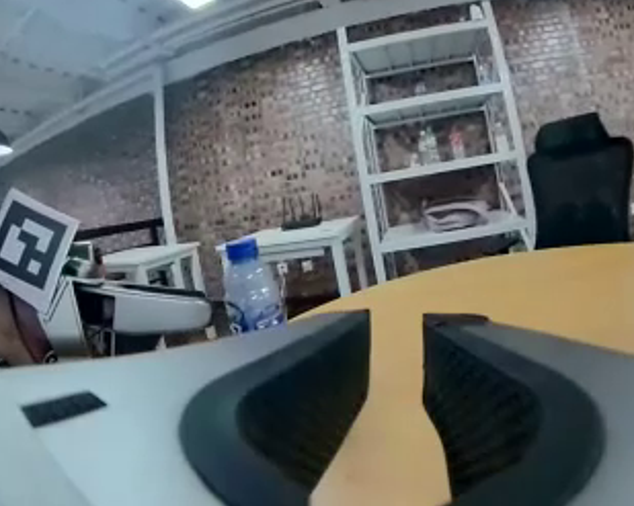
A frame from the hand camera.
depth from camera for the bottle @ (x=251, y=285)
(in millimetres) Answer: Roughly 386 millimetres from the viewpoint.
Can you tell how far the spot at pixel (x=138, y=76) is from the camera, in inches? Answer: Looks like 118.2 inches.
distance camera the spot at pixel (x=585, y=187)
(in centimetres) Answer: It's roughly 97.5 centimetres from the lens.
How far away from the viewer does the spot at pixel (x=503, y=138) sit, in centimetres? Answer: The depth is 151.7 centimetres.
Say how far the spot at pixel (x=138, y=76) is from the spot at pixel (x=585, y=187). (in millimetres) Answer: That's roughly 4097 millimetres.
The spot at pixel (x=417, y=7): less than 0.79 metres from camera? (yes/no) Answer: No
